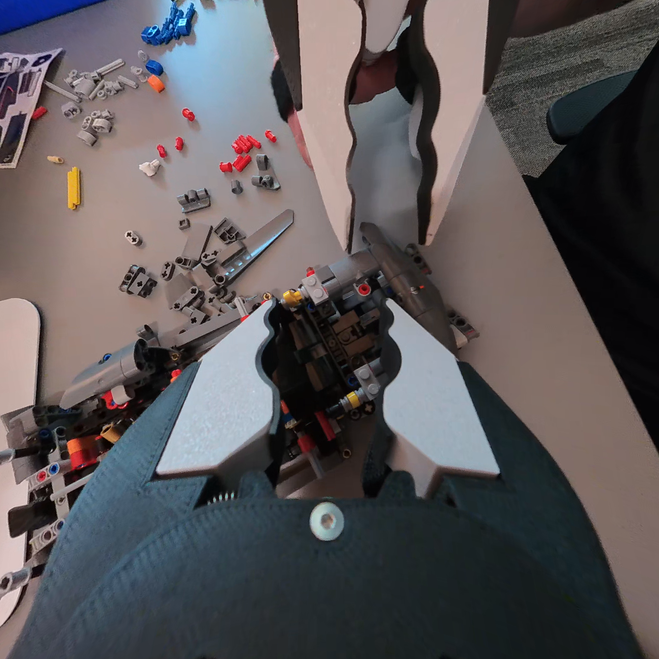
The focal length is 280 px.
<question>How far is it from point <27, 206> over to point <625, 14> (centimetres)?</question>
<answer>The direct distance between point <27, 206> and point <625, 14> works out to 209.2 cm.</answer>
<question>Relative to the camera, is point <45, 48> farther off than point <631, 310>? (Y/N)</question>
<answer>Y.</answer>
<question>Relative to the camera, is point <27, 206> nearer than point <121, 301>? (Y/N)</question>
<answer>N.</answer>
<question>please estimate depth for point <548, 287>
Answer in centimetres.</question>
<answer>The depth of point <548, 287> is 18.0 cm.</answer>
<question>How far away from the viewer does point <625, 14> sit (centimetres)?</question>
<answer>From the look of it, point <625, 14> is 113.3 cm from the camera.</answer>
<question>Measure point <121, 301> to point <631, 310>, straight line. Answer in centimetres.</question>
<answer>Measured point to point, point <121, 301> and point <631, 310> are 39.8 cm apart.</answer>
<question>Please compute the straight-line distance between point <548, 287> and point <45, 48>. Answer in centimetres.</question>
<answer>As the crow flies, point <548, 287> to point <45, 48> is 55.0 cm.</answer>
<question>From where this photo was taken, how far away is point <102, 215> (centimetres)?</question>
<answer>Measured from the camera, point <102, 215> is 24.0 cm away.</answer>
